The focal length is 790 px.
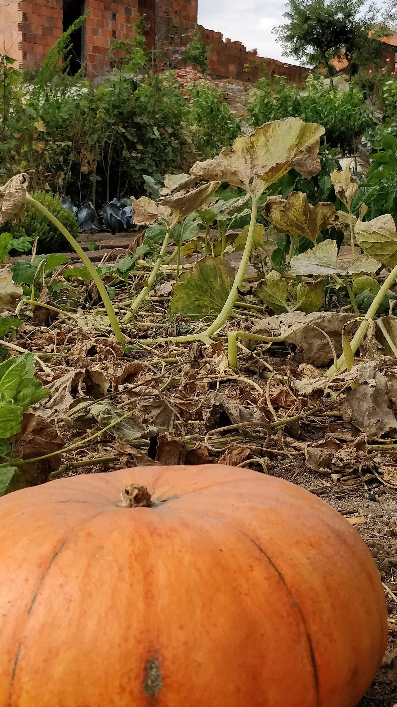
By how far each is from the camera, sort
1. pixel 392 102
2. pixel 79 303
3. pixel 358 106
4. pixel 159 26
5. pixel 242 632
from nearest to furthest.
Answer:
pixel 242 632 < pixel 79 303 < pixel 392 102 < pixel 358 106 < pixel 159 26

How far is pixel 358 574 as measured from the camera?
3.26 ft

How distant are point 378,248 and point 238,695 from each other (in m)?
1.65

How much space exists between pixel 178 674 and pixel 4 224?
434 cm

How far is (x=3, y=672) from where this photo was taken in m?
0.84

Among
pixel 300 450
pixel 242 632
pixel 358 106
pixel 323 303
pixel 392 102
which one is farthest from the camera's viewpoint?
pixel 358 106

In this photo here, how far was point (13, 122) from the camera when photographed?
649cm

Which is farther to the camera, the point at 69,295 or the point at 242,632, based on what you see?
the point at 69,295

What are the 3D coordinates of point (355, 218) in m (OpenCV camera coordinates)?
(0.48, -0.41, 2.43)

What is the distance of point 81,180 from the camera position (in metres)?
7.37

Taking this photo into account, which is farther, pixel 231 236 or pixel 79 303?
pixel 231 236

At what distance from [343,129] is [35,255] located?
6818 mm

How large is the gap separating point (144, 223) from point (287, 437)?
0.92m

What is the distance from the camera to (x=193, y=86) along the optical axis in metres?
12.1

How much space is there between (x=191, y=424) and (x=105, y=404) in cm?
35

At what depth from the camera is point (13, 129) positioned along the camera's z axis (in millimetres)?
6453

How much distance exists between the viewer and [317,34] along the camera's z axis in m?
24.9

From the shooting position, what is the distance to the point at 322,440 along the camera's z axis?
202 cm

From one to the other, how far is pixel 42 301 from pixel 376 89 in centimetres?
1844

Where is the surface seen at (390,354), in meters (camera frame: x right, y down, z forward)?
(0.59, 0.00, 2.46)

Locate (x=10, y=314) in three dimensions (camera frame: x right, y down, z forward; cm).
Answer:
(-65, -13, 271)

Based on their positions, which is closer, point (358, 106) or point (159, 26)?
point (358, 106)

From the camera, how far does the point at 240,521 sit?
38.1 inches
